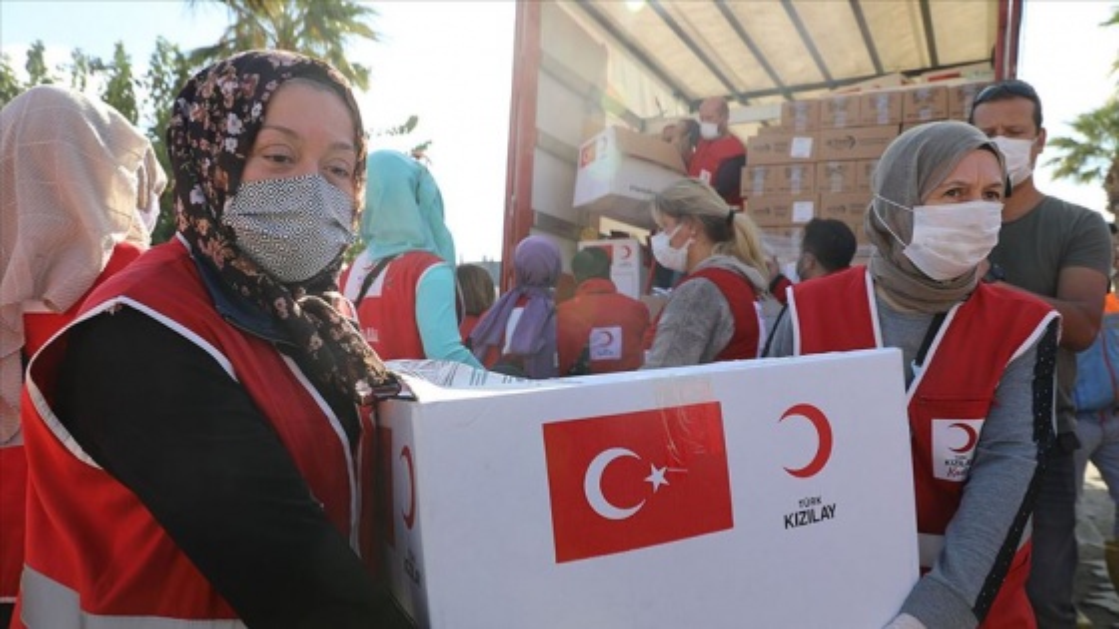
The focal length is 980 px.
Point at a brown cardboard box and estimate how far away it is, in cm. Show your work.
Location: (856, 142)
Endpoints: (816, 152), (896, 134)
Size in the image = √((896 - 816)² + (152 - 134)²) = 82 px
Real size ≈ 39.6 cm
Distance from the camera = focal length × real size / size in the image = 980 × 39.6 / 82 = 473.3 cm
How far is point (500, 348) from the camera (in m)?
4.392
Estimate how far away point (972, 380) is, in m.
2.290
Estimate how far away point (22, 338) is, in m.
2.381
